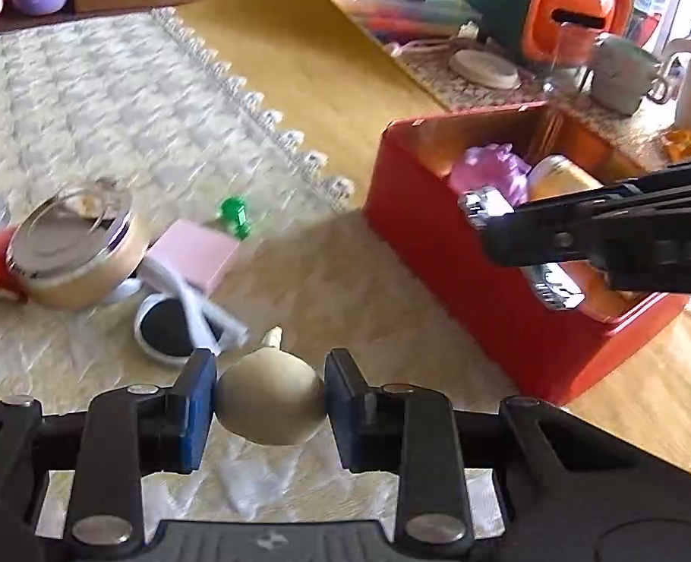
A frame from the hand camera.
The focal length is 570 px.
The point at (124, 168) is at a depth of 14.4 in.
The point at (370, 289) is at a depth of 12.7 in.
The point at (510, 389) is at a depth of 11.3 in.
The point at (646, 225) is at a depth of 4.5 in.
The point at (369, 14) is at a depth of 23.8 in.
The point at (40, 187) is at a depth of 13.3 in.
